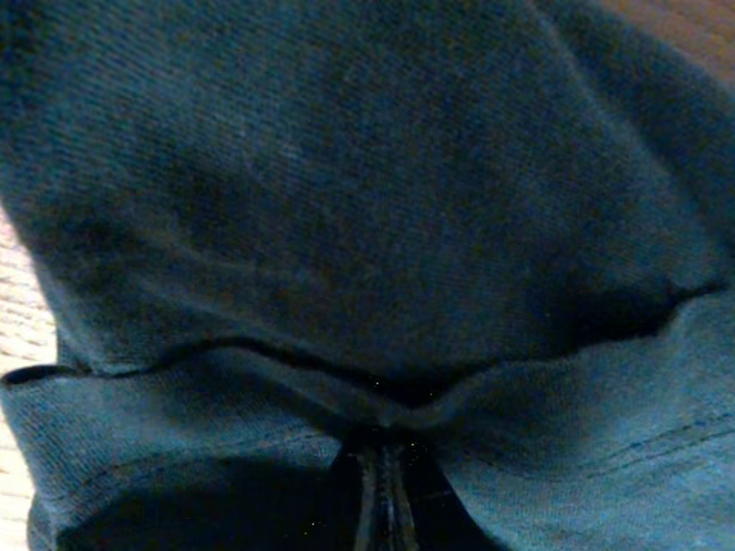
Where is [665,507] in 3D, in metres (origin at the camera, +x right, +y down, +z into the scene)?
(0.059, 0.046, 0.096)

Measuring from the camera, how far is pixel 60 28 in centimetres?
6.7

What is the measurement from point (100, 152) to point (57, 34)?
0.051 ft

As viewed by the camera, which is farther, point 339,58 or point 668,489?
point 668,489

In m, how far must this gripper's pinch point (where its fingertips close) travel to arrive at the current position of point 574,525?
0.043

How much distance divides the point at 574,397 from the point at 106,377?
0.080m

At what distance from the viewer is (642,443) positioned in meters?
0.089

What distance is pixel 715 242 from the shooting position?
8.0 centimetres

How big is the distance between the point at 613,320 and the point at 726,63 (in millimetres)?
45

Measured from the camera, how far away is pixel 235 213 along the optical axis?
77 mm

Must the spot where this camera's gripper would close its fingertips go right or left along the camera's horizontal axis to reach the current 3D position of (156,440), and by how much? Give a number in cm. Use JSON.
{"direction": "left", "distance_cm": 3.9}

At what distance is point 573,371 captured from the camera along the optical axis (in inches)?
3.33

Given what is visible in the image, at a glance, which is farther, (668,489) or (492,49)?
(668,489)

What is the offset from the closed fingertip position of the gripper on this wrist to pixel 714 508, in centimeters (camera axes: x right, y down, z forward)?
(6.7, 1.3, 0.2)

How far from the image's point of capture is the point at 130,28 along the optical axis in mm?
67

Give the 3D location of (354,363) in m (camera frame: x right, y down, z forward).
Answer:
(-0.002, 0.015, 0.086)

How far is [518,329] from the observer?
0.085 meters

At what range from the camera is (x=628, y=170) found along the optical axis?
75 mm

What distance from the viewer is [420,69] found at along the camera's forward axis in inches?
2.80

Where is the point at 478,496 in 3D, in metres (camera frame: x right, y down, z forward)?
(0.021, 0.043, 0.095)

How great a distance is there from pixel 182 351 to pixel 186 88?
42 mm

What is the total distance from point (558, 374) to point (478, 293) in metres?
0.020
